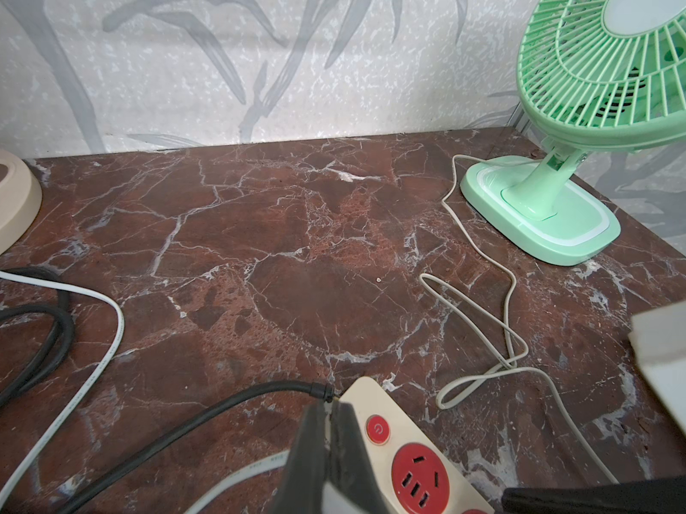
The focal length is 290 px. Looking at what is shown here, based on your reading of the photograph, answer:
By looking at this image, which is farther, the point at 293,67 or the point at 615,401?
the point at 293,67

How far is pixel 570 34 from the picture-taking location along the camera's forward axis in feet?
0.976

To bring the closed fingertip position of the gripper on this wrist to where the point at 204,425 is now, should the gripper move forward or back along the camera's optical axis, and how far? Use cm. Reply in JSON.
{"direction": "forward", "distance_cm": 10.9}

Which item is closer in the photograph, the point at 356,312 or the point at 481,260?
the point at 356,312

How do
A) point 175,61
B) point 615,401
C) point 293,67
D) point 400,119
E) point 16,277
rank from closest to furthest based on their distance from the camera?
point 16,277, point 615,401, point 175,61, point 293,67, point 400,119

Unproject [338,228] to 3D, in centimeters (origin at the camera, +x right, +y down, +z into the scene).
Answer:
(-0.6, -3.3, 35.6)

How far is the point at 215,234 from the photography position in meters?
0.314

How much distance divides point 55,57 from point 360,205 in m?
0.394

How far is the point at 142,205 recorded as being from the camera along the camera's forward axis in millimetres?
322

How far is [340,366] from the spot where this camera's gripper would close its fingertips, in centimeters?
15.9

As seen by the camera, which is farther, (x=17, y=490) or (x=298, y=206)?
(x=298, y=206)

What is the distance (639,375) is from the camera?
0.302 metres

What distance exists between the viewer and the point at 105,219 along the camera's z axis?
0.300 meters

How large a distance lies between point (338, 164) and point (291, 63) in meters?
0.153

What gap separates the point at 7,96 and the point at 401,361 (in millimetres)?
524

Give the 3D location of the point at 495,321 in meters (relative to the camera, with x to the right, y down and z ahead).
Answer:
(0.158, 0.063, 0.311)

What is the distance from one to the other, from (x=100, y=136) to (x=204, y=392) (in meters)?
0.382

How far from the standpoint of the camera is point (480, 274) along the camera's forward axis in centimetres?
35.0

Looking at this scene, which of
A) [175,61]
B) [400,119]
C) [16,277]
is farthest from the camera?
[400,119]

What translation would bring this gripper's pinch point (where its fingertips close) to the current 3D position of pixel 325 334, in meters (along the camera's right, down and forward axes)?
(-0.012, 0.017, 0.170)

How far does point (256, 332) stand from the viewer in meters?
0.254

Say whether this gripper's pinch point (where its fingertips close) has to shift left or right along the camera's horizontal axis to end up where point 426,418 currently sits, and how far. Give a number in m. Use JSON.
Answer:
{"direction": "right", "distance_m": 0.072}

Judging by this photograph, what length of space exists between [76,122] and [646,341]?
0.705 m

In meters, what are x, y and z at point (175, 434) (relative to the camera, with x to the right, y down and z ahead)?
(-0.116, 0.115, 0.193)

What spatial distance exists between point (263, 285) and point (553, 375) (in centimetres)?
28.9

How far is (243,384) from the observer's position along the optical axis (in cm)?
22.6

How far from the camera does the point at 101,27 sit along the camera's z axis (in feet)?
1.027
